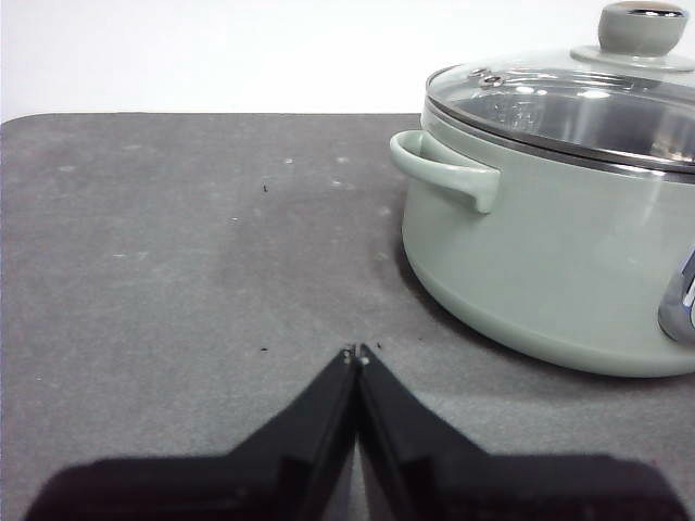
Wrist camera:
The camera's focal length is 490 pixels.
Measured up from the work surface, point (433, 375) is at 0.0cm.
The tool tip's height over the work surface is 11.6cm.
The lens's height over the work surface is 21.0cm.
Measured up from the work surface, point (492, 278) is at 5.9cm.
